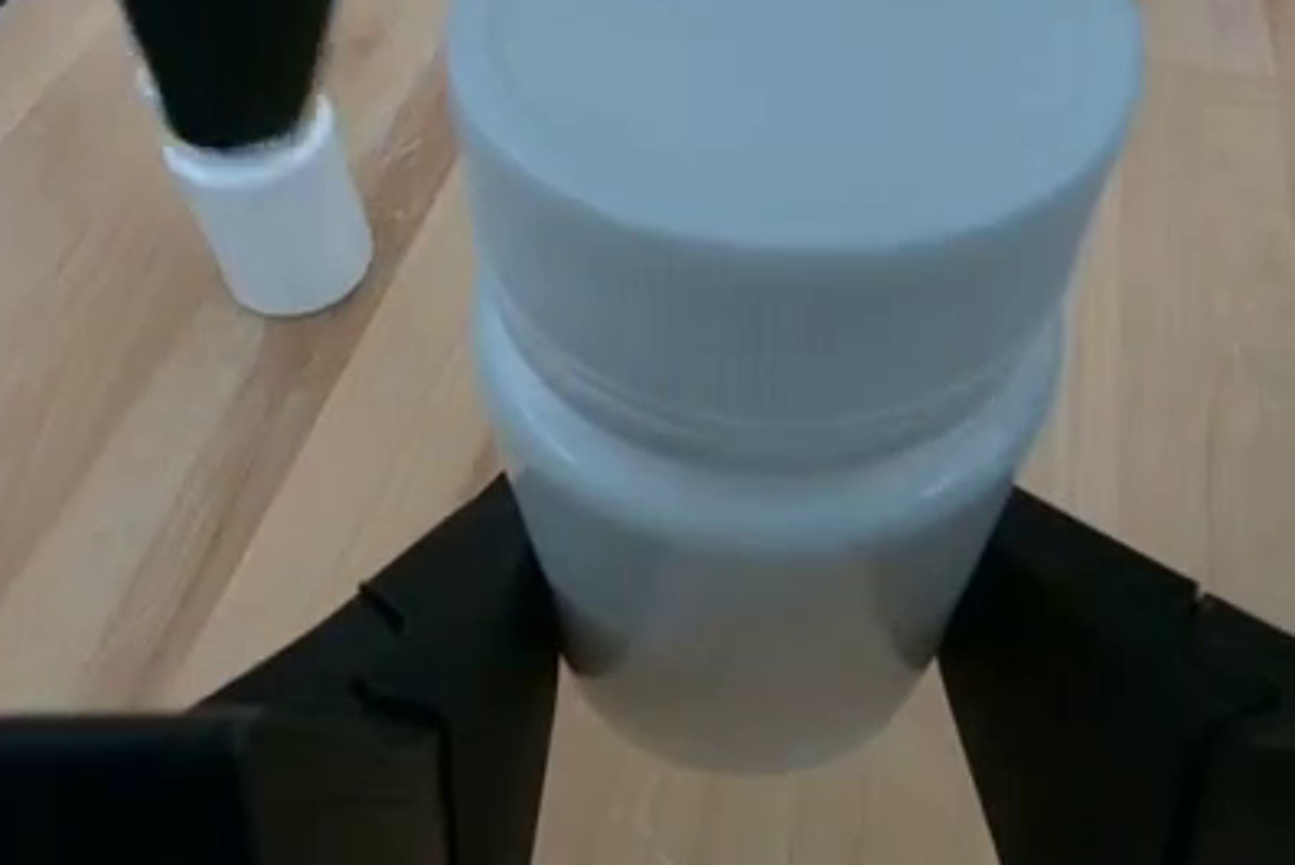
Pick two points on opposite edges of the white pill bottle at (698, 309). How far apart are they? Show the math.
Physical size ≈ 3.5 cm
Edge pixels: (478, 332), (1075, 270)
Size in pixels = √((1075 - 478)² + (332 - 270)²) = 600 px
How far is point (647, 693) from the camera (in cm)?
8.7
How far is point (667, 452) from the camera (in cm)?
6.0
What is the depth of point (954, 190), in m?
0.049
